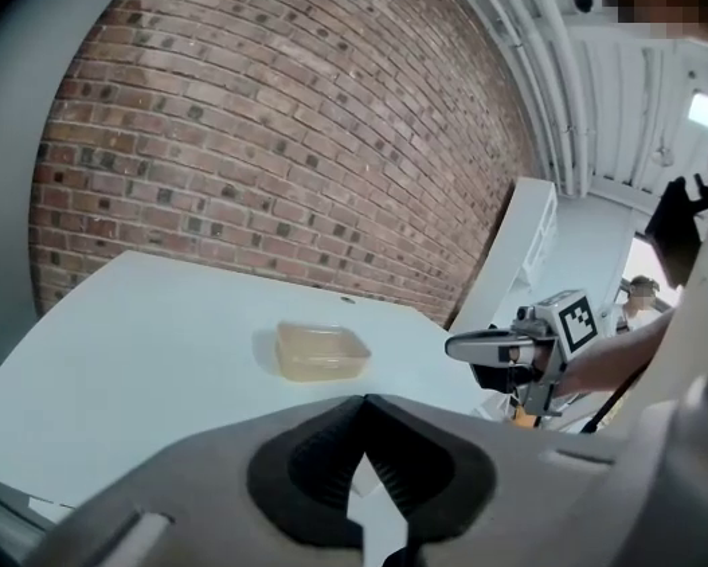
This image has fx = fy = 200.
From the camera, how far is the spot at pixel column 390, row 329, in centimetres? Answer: 66.5 cm.
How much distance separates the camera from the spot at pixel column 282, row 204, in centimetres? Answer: 60.9 cm.
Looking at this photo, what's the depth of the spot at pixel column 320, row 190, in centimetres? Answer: 64.8 cm.
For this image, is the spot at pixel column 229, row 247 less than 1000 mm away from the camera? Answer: Yes.
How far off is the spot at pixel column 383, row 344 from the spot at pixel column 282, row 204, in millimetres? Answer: 523 mm.
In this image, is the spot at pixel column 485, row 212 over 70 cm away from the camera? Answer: Yes.
